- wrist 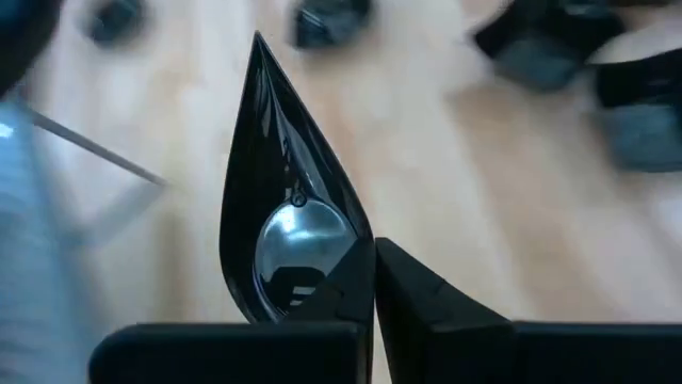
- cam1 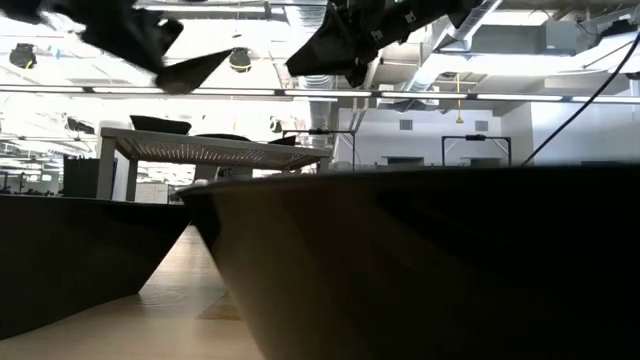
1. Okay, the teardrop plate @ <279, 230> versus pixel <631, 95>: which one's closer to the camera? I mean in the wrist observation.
the teardrop plate @ <279, 230>
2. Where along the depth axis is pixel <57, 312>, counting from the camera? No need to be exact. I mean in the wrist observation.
33 cm
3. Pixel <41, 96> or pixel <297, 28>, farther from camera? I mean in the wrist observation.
pixel <41, 96>
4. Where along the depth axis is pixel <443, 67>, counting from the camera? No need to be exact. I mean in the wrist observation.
32 cm
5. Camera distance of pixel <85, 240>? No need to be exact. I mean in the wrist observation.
35 cm
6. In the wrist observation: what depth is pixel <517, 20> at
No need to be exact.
29 cm
